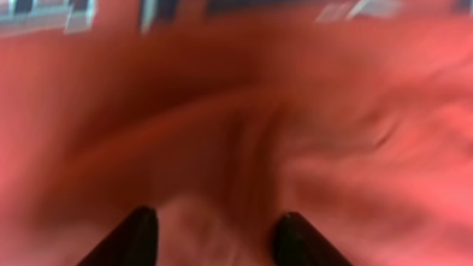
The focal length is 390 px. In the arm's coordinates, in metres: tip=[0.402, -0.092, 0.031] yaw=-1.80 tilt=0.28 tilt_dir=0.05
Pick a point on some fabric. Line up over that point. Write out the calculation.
Fabric: at (404, 125)
Where the gripper would land: (225, 178)
Offset right in the image ≈ 0.056 m
Offset up in the image ≈ 0.017 m
Image right, in the arm's axes = (cos(yaw), sin(yaw)) = (cos(-1.80), sin(-1.80)) = (-0.227, -0.974)
Image up, in the arm's axes = (-sin(yaw), cos(yaw)) = (0.974, -0.227)
Move = offset right · image right + offset up · image up = 0.056 · (-0.227, -0.974) + 0.017 · (0.974, -0.227) = (0.004, -0.058) m
New position = tip + move = (0.402, -0.092) + (0.004, -0.058) = (0.406, -0.150) m
Length of the move = √(0.004² + (-0.058)²) = 0.058 m
Already lined up (within 0.02 m)? 0.058 ≥ 0.02, so no
